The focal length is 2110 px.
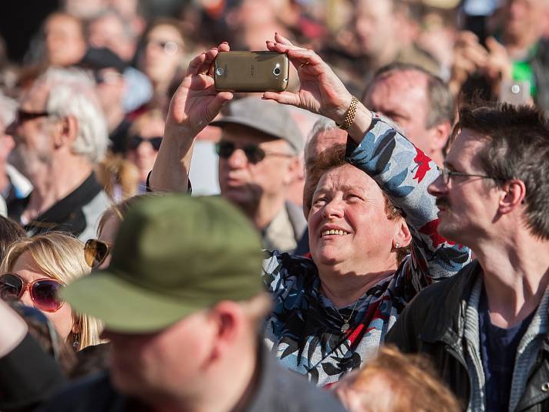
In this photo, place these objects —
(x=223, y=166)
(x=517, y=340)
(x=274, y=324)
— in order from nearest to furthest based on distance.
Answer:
1. (x=517, y=340)
2. (x=274, y=324)
3. (x=223, y=166)

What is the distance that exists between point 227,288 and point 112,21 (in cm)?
1903

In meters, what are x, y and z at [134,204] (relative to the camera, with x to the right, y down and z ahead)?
(-0.50, -0.01, 7.58)

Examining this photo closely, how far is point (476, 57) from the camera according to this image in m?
12.6

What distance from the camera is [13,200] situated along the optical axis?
1266 cm

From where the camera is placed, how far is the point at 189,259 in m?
4.07

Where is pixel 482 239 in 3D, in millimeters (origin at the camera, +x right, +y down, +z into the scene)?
(618, 100, 6284)

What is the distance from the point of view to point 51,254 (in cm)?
807

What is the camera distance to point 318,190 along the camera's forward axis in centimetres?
792

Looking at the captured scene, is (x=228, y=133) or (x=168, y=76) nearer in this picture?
(x=228, y=133)

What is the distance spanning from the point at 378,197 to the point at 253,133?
13.5 feet

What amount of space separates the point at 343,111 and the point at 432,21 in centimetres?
1766

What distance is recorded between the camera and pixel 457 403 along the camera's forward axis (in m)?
5.67

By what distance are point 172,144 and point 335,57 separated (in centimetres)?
982

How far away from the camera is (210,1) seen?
94.8 ft

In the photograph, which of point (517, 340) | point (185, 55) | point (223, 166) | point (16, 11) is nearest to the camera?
point (517, 340)

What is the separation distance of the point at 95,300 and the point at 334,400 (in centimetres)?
62

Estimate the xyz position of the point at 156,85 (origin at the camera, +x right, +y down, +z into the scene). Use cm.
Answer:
(-112, -115, 2015)

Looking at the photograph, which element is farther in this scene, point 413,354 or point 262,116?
point 262,116

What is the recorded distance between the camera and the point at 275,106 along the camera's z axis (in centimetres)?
1200

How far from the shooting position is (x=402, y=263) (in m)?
7.86

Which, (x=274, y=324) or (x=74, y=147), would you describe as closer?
(x=274, y=324)

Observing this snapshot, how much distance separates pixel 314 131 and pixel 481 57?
151 inches
